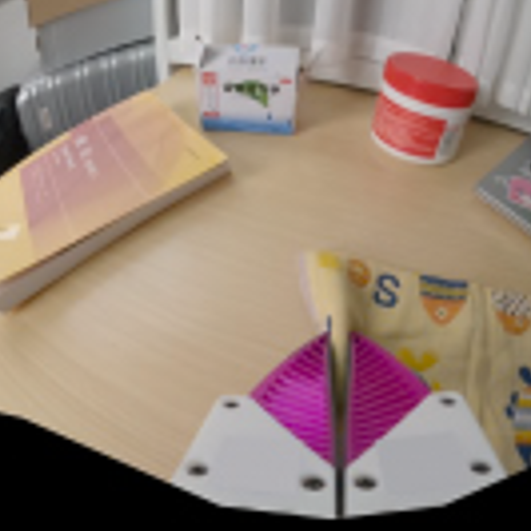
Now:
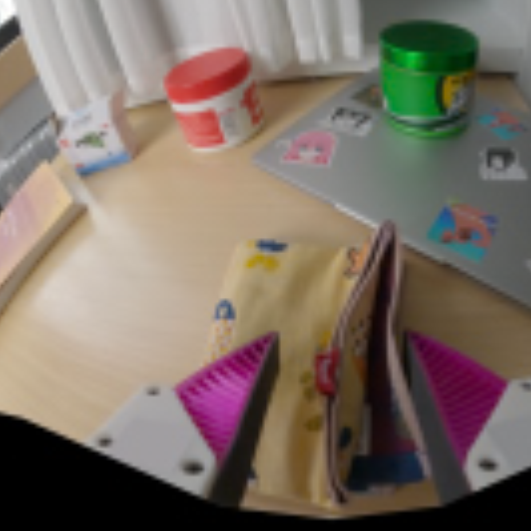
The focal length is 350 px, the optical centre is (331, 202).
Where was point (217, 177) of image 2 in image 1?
[428, 193]
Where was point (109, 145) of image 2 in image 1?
[274, 106]
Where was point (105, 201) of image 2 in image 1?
[265, 175]
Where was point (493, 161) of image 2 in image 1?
out of view
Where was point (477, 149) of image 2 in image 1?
out of view
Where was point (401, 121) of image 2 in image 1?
out of view
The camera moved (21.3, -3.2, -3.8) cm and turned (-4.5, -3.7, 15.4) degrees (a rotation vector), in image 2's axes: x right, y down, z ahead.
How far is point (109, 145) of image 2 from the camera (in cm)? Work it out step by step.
Match in image 1: (274, 106)
Lens distortion: too large to triangulate
Estimated depth ≈ 36.4 cm
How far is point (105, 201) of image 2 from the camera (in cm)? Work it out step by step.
Match in image 1: (265, 175)
Lens distortion: too large to triangulate
Estimated depth ≈ 34.0 cm
